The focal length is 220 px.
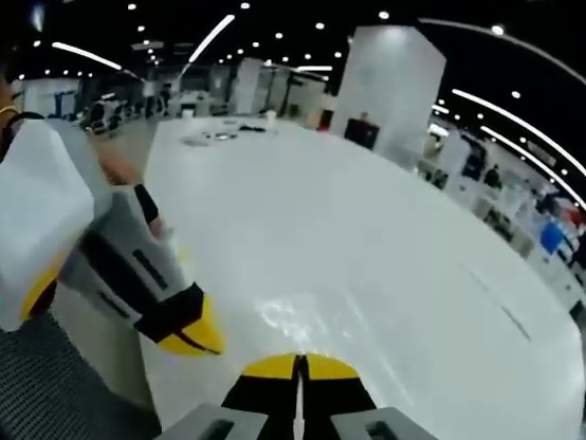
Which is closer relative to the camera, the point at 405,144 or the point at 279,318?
the point at 279,318

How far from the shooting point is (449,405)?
5.34 inches

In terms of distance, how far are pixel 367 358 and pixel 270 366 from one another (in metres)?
0.162

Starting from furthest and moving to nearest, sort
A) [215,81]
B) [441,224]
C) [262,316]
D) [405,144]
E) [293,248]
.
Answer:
[215,81] > [405,144] > [441,224] > [293,248] > [262,316]

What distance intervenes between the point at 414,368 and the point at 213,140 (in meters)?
0.826

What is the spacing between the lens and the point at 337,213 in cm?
44.2

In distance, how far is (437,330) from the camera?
23.1 cm

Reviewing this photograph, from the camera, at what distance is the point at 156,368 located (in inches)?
5.42

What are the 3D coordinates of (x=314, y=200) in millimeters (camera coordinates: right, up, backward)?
(45, 41, -466)

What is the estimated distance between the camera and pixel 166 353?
154 mm

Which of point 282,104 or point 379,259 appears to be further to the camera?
point 282,104

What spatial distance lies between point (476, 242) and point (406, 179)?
419 mm

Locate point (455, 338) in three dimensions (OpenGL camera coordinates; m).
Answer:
(0.230, -0.162, -0.220)

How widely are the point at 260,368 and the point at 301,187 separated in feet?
1.484

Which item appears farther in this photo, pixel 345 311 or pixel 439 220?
pixel 439 220

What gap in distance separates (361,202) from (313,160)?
0.905ft

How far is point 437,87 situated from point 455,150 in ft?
2.867

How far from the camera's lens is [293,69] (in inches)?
157.91

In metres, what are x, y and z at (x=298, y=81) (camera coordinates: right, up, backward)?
(0.102, 2.911, -4.049)

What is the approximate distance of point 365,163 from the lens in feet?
2.842

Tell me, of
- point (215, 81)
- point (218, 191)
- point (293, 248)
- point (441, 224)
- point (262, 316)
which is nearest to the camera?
point (262, 316)

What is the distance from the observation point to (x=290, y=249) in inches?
12.60

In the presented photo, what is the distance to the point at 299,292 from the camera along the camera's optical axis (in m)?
0.255
